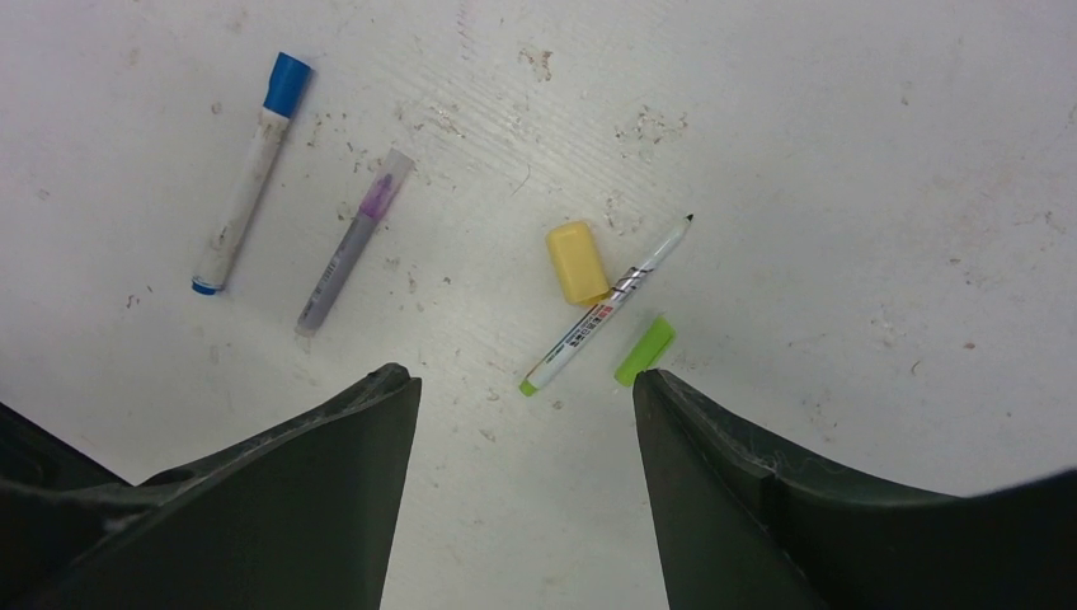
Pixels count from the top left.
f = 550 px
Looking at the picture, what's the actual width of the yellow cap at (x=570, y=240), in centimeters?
2.3 centimeters
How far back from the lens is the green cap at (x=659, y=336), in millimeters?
295 millimeters
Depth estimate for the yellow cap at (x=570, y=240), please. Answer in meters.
0.287 meters
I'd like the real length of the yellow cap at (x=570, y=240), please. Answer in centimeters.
4.3 centimeters
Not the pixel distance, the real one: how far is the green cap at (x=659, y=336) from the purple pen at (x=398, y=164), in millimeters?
169 millimeters
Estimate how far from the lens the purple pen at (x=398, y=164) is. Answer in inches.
11.8 inches
